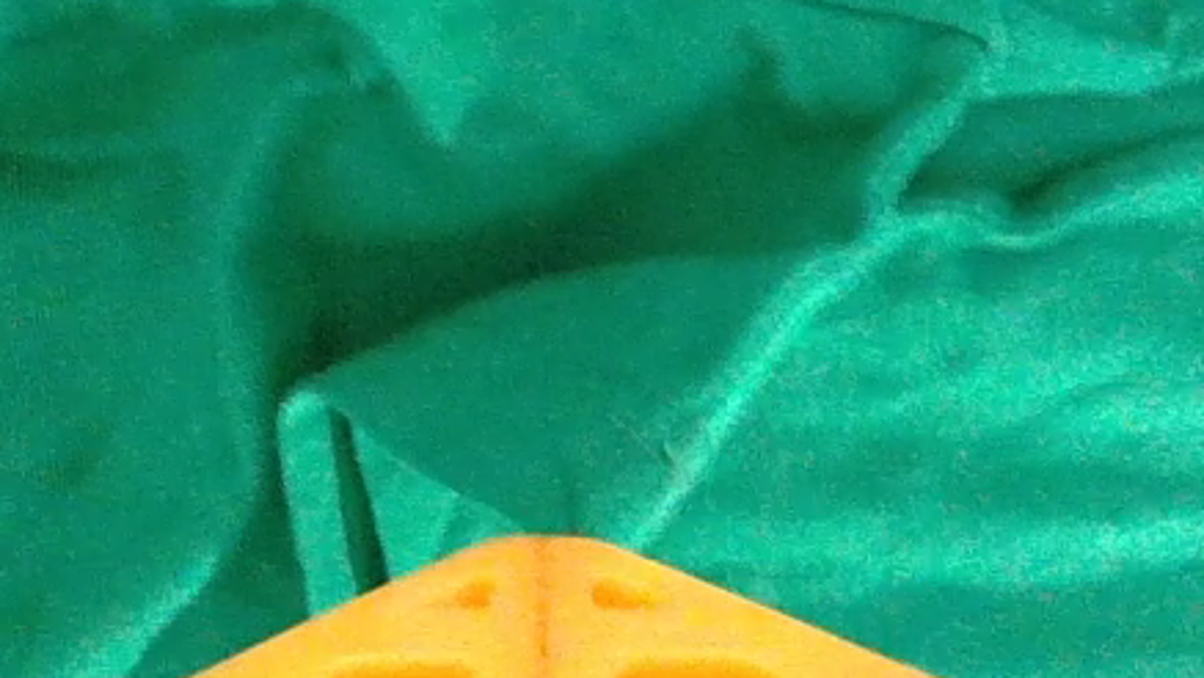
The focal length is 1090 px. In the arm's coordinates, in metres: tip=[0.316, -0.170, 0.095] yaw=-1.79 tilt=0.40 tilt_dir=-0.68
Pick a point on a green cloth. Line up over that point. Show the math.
Green cloth: at (731, 48)
Going straight down, the gripper lands at: (505, 504)
Offset right in the image: about 0.038 m
Offset up in the image: about 0.049 m
Image right, in the arm's axes = (cos(yaw), sin(yaw)) = (cos(-1.79), sin(-1.79)) = (-0.217, -0.976)
Image up, in the arm's axes = (-sin(yaw), cos(yaw)) = (0.976, -0.217)
Move = offset right * image right + offset up * image up = 0.038 * (-0.217, -0.976) + 0.049 * (0.976, -0.217) = (0.040, -0.048) m
Target = tip + move = (0.316, -0.170) + (0.040, -0.048) = (0.356, -0.218) m
Length of the move = sqrt(0.040^2 + (-0.048)^2) = 0.062 m
Lined up to begin with (within 0.02 m)? 0.062 >= 0.02, so no
